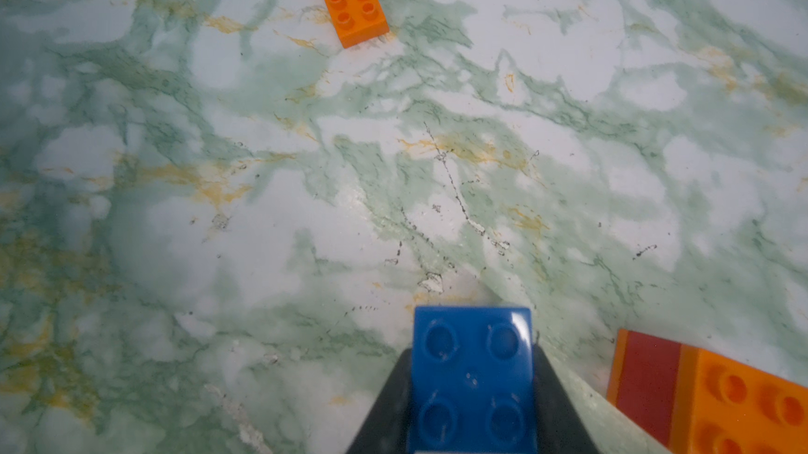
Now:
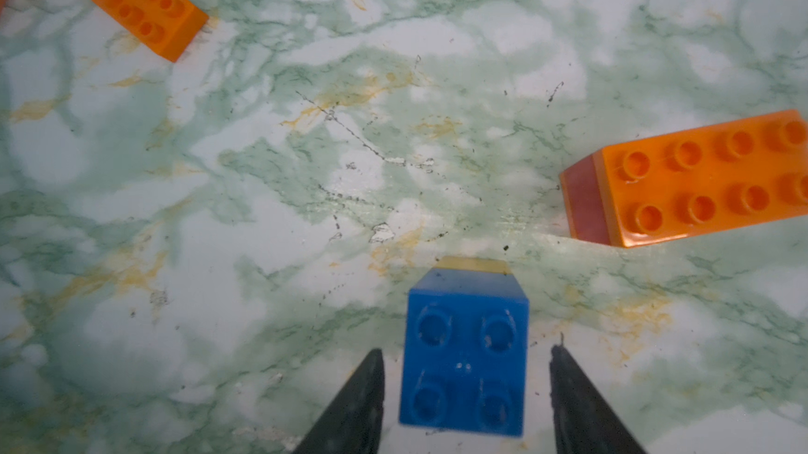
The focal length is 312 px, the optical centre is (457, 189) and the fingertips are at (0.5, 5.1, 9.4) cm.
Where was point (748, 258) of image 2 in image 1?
out of view
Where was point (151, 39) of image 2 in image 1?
[342, 26]
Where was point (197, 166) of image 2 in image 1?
[315, 134]
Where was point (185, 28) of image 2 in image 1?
[368, 30]
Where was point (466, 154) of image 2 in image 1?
[541, 258]
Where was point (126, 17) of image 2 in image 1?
[333, 1]
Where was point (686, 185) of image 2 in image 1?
[776, 440]
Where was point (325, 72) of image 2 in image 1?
[455, 120]
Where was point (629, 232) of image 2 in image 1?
[698, 453]
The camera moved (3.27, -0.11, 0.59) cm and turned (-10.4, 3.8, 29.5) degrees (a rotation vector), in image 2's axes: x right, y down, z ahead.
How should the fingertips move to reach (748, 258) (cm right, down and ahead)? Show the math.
Same point in image 1: out of view, so can't triangulate
Depth by eye ≈ 15.4 cm
Right of the camera ≈ 14.4 cm
Down from the camera ≈ 3.2 cm
From the fingertips = (right, down, depth) - fingertips = (14.4, 3.2, 15.4) - (0.5, 5.1, 9.4) = (13.9, -1.9, 6.0) cm
If I closed now, would that point be between the fingertips? no
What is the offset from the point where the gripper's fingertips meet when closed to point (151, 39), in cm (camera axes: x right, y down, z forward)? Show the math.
Same point in image 1: (342, 26)
Lens distortion: small, but non-square pixels can throw off triangulation
Depth by eye ≈ 16.4 cm
Right of the camera ≈ -16.2 cm
Down from the camera ≈ -7.4 cm
From the fingertips = (right, down, depth) - fingertips = (-16.2, -7.4, 16.4) - (0.5, 5.1, 9.4) = (-16.7, -12.5, 7.0) cm
If I closed now, would that point be between the fingertips? no
